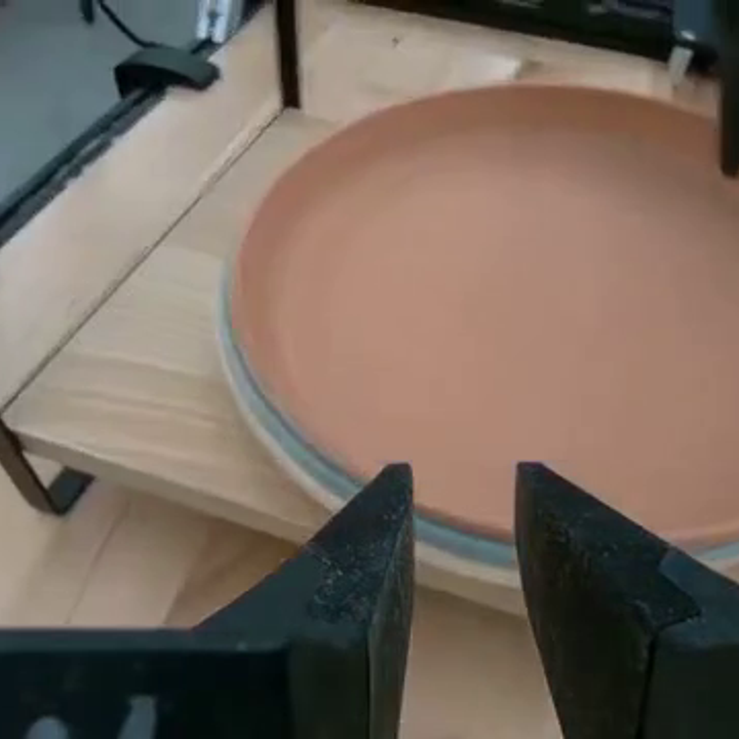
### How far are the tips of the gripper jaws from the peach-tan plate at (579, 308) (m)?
0.11

